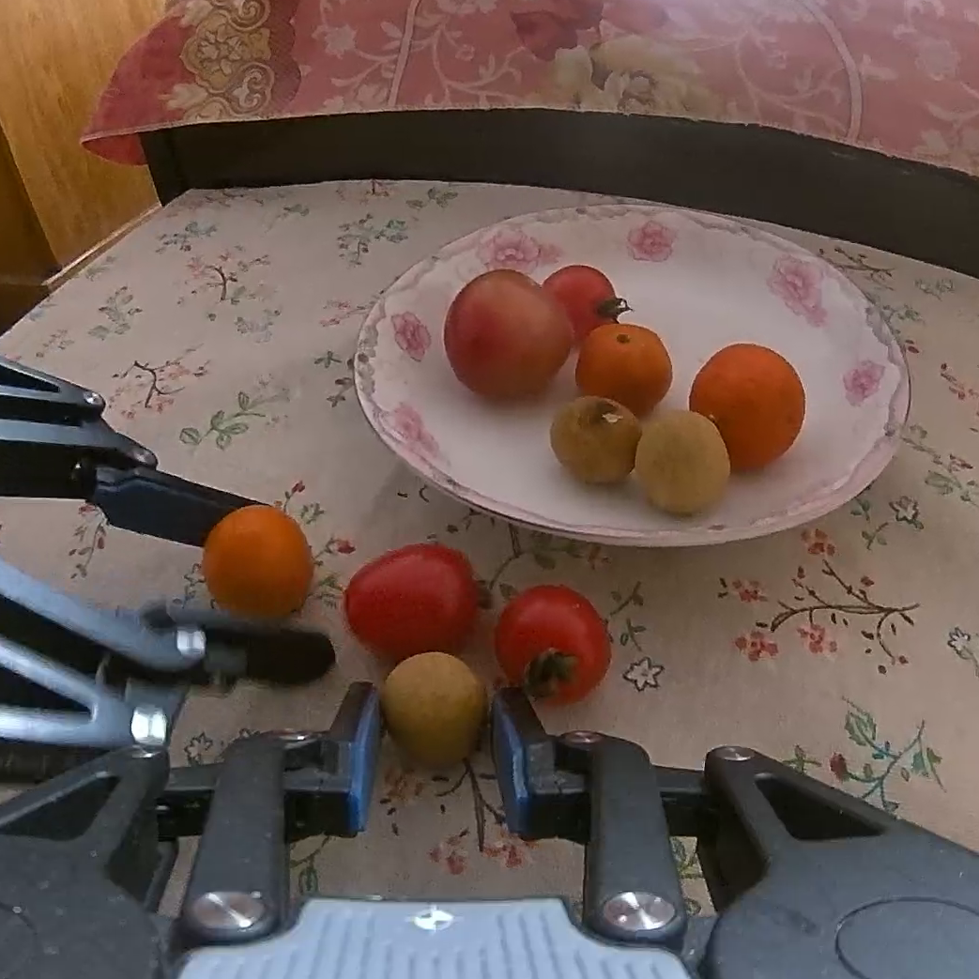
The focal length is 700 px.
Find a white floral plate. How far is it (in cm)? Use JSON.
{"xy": [865, 452], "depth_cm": 16.6}
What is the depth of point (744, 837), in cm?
6.9
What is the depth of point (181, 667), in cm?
13.6
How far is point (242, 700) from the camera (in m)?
0.185
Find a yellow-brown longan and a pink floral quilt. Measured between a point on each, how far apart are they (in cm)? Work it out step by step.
Yellow-brown longan: at (434, 708), depth ≈ 14.8 cm
Pink floral quilt: at (706, 30), depth ≈ 24.9 cm
Difference in the image plane ≈ 30.9 cm
Depth difference = 24.9 - 14.8 = 10.1 cm
Distance = √(difference in the image plane² + depth difference²) = √(30.9² + 10.1²) = 32.5 cm
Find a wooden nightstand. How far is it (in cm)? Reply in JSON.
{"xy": [13, 77], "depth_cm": 56.1}
